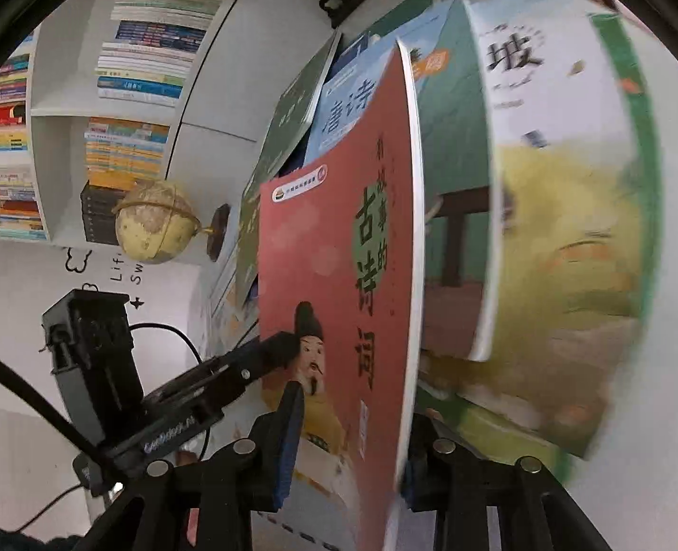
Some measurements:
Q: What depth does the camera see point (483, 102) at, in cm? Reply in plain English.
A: In this image, the depth of point (483, 102) is roughly 9.8 cm.
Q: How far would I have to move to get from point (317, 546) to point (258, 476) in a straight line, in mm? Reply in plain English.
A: Taking depth into account, point (317, 546) and point (258, 476) are 182 mm apart.
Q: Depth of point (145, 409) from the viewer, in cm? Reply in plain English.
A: The camera sees point (145, 409) at a depth of 13.8 cm.
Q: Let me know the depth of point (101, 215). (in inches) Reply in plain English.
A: In camera coordinates, point (101, 215) has a depth of 24.3 in.
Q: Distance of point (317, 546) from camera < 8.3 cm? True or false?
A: False
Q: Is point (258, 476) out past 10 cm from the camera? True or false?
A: False
